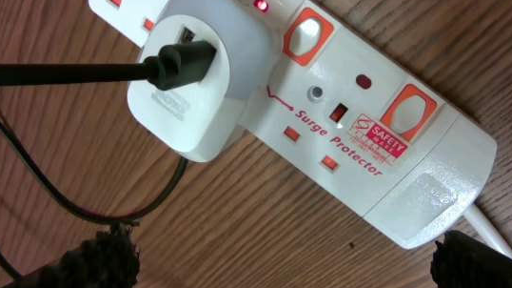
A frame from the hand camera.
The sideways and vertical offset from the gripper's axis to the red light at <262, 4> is 13 millimetres to the left and 66 millimetres up.
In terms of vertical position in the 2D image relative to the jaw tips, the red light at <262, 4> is further up.
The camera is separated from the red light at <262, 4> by 131 millimetres.
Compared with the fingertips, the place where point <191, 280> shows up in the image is lower.
